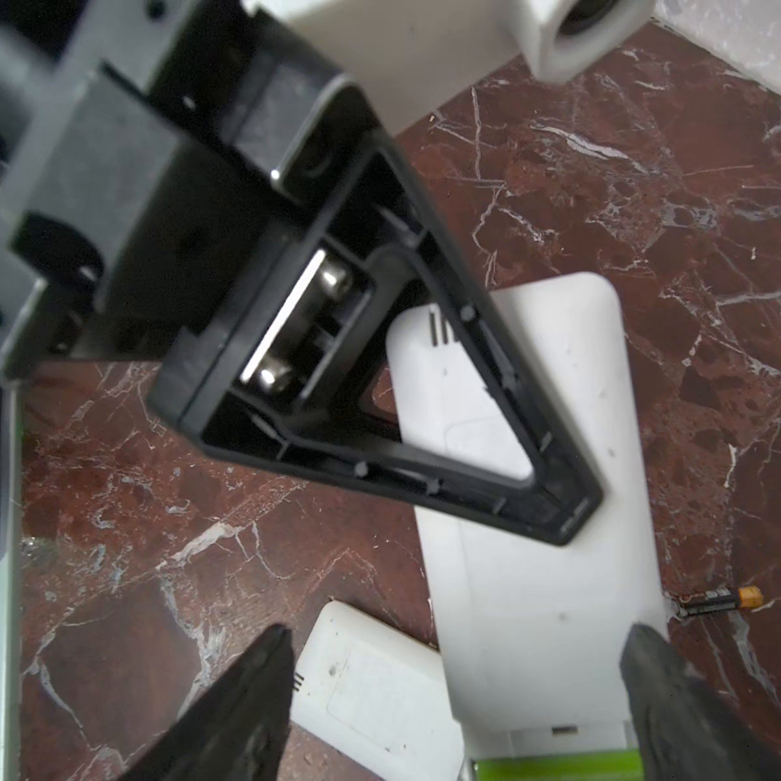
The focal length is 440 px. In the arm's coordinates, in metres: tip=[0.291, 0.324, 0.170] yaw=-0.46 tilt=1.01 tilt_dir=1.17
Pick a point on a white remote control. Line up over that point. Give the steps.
White remote control: pixel (526, 588)
Going straight down, the gripper lands at: (450, 647)
Error right in the image ≈ 0.017 m
Error up in the image ≈ 0.010 m
Image right, in the arm's axes = (cos(yaw), sin(yaw)) = (cos(-0.46), sin(-0.46)) = (0.896, -0.444)
Image up, in the arm's axes = (-sin(yaw), cos(yaw)) = (0.444, 0.896)
Move = error right × image right + error up × image up = 0.017 × (0.896, -0.444) + 0.010 × (0.444, 0.896) = (0.020, 0.001) m
Goal = tip + move = (0.291, 0.324) + (0.020, 0.001) = (0.311, 0.325) m
Distance to move = √(0.020² + 0.001²) = 0.02002 m
Lined up before moving (within 0.02 m)? 0.02002 ≥ 0.02, so no
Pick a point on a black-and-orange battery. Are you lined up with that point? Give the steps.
Black-and-orange battery: pixel (716, 601)
Going straight down, the gripper lands at: (450, 647)
Error right in the image ≈ 0.125 m
Error up in the image ≈ 0.024 m
Image right, in the arm's axes = (cos(yaw), sin(yaw)) = (cos(-0.46), sin(-0.46)) = (0.896, -0.444)
Image up, in the arm's axes = (-sin(yaw), cos(yaw)) = (0.444, 0.896)
Move = error right × image right + error up × image up = 0.125 × (0.896, -0.444) + 0.024 × (0.444, 0.896) = (0.123, -0.034) m
Goal = tip + move = (0.291, 0.324) + (0.123, -0.034) = (0.414, 0.290) m
Distance to move = √(0.123² + (-0.034)²) = 0.128 m
Lined up (within 0.02 m)? 0.128 ≥ 0.02, so no
